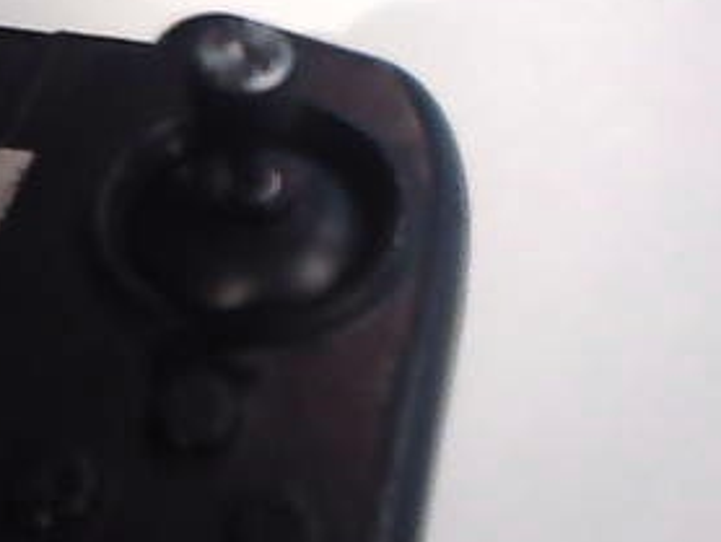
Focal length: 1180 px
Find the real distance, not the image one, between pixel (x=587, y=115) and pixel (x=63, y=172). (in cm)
8.0 centimeters.
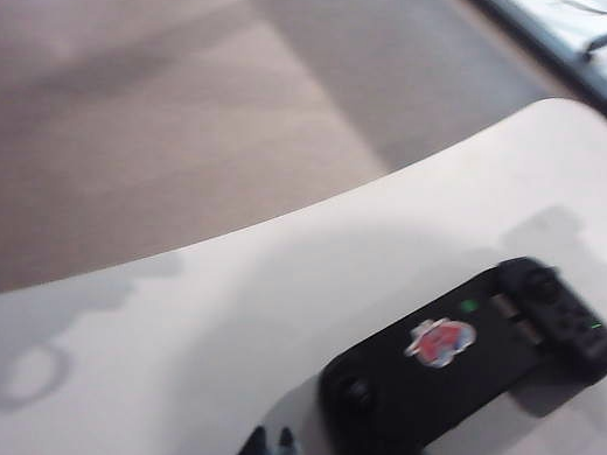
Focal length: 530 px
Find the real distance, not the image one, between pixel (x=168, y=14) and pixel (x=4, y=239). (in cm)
91.0 centimeters.
